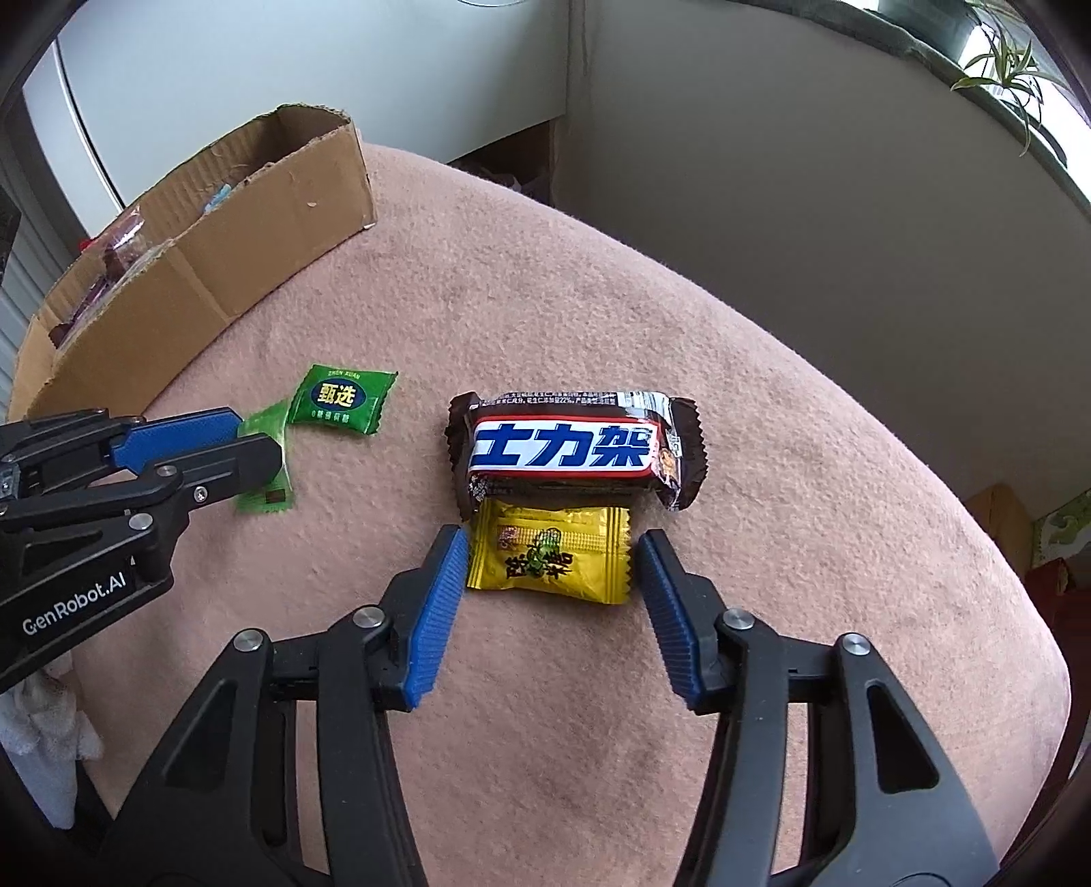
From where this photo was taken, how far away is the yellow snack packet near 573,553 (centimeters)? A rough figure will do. around 11 cm
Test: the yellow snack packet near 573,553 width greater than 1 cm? yep
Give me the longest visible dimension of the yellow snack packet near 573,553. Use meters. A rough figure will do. around 0.04 m
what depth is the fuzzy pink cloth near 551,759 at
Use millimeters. around 93 mm
